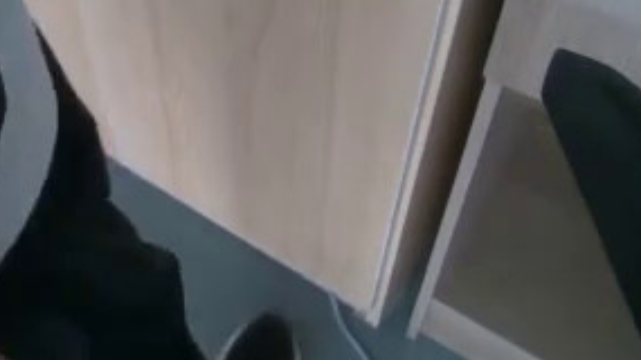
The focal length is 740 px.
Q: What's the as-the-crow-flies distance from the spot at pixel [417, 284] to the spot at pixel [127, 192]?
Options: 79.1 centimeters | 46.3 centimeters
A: 46.3 centimeters
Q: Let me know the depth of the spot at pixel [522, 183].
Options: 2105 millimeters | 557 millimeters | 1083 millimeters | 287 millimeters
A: 1083 millimeters
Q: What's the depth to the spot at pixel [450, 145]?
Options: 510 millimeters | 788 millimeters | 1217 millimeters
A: 788 millimeters
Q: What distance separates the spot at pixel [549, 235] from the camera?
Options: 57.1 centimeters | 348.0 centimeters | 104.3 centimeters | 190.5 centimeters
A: 104.3 centimeters
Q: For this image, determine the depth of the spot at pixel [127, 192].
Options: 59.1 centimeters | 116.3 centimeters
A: 116.3 centimeters
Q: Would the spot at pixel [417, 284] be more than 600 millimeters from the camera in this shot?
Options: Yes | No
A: Yes
